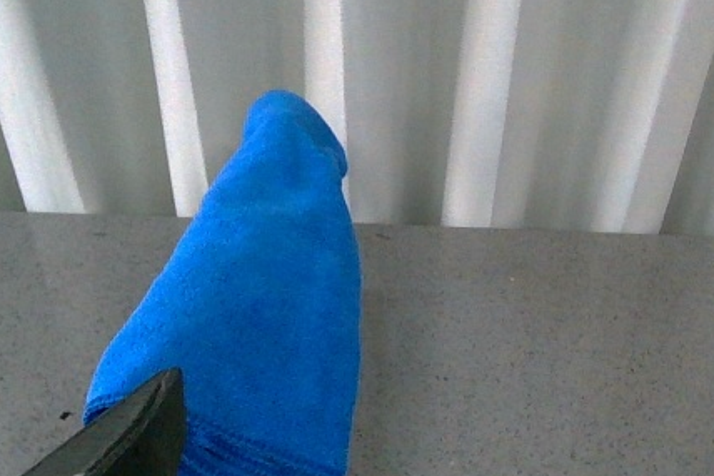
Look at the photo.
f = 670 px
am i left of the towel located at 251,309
No.
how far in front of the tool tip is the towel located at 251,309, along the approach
18.6 cm.
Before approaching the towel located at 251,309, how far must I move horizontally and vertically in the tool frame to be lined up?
Left by 7.5 cm, down by 11.2 cm.
